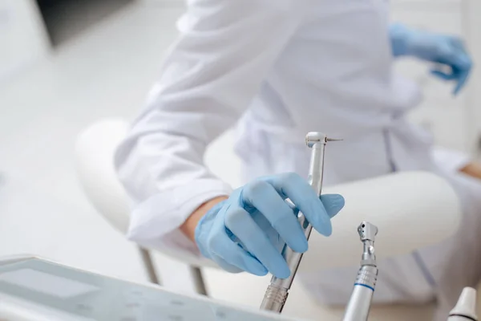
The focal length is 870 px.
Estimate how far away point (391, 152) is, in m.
1.02
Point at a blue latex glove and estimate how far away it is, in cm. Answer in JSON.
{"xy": [263, 225], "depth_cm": 65.4}
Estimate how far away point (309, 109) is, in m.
0.92
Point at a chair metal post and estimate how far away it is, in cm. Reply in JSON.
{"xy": [149, 266], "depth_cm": 100.0}
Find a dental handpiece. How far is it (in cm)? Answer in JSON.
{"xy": [289, 255], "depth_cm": 63.9}
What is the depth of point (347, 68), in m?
0.93
